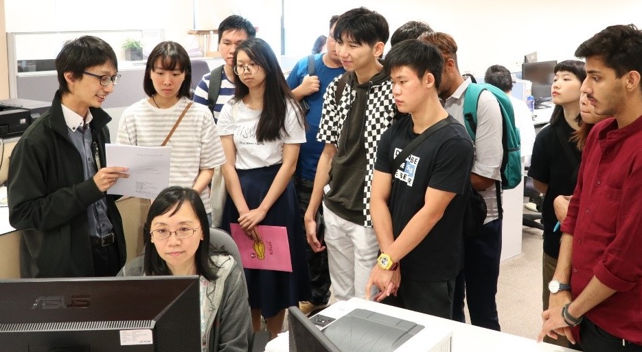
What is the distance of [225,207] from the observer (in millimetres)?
3096

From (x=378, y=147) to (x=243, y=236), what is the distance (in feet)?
2.90

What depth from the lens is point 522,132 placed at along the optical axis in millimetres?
4801

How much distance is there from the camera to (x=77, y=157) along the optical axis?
2.25 m

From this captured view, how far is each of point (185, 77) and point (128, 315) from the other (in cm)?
151

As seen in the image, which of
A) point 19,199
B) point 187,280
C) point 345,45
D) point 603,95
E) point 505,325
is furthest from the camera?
point 505,325

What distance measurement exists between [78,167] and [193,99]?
999 millimetres

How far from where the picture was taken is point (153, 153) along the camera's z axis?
233cm

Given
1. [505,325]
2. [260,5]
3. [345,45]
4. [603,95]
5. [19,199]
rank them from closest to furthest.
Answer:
[603,95] < [19,199] < [345,45] < [505,325] < [260,5]

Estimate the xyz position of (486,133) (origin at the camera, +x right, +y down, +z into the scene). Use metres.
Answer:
(0.63, -0.16, 2.62)

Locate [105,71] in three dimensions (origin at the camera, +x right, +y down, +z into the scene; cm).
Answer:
(-72, -35, 225)

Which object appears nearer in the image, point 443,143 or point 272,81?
point 443,143

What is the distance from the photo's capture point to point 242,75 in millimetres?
2908

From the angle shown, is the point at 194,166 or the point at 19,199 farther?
the point at 194,166

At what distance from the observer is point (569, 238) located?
6.75ft

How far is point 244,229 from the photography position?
2.99 metres

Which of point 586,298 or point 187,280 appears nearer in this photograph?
point 187,280

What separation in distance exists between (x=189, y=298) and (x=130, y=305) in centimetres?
12

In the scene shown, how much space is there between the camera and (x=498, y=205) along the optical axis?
2755mm

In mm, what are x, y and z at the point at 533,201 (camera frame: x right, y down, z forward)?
(1612, 195, 5219)

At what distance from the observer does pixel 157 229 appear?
203 centimetres

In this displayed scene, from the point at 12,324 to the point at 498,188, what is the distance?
1928 mm

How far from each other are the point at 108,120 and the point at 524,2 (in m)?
7.02
